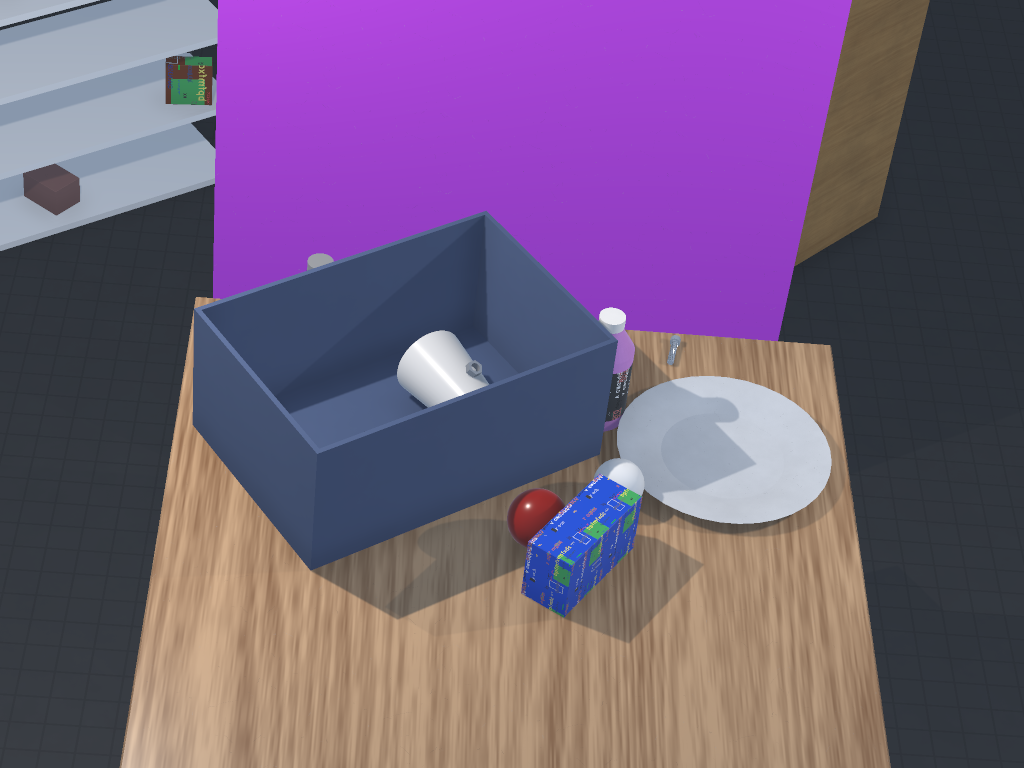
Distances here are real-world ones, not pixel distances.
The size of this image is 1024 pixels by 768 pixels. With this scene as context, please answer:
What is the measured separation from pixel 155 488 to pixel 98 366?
28.4 centimetres

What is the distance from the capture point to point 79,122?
397.5cm

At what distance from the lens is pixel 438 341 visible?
9.100 feet

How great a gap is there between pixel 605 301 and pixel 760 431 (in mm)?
594

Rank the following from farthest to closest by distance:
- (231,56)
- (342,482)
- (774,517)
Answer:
(231,56) > (774,517) > (342,482)

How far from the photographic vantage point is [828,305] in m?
4.05

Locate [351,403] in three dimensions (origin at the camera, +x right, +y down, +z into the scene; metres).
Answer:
(-0.183, 0.022, 2.805)

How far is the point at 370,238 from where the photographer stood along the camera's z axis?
3311 millimetres

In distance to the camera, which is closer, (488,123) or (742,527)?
(742,527)

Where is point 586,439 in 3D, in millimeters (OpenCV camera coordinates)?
(83, 62, 2751)

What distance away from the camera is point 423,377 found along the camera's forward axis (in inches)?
108.62

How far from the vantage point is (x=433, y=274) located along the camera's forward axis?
2831 mm

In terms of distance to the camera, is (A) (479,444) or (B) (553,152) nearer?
(A) (479,444)

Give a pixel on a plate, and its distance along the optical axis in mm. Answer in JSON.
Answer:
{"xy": [725, 449], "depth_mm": 2805}

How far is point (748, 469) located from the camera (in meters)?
2.78

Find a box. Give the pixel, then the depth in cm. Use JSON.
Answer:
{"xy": [581, 545], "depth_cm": 255.9}

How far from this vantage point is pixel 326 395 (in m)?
2.81

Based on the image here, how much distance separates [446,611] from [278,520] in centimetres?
21.2

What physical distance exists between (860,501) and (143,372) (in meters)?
1.11
